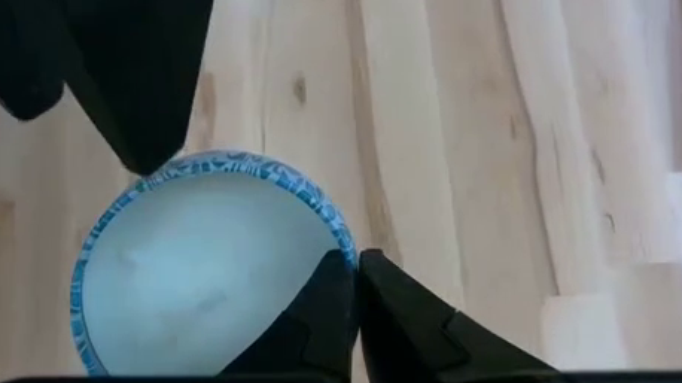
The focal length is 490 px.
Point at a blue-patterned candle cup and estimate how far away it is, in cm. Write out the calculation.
Pixel: (209, 242)
Edges: (79, 353), (305, 177)
Size in pixels = √((305 - 79)² + (353 - 177)²) = 286 px
Actual size ≈ 5.9 cm
Distance = focal length × actual size / size in pixels = 490 × 5.9 / 286 = 10.1 cm
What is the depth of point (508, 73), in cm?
32.2
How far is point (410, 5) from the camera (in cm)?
33.8
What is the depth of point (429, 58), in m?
0.330
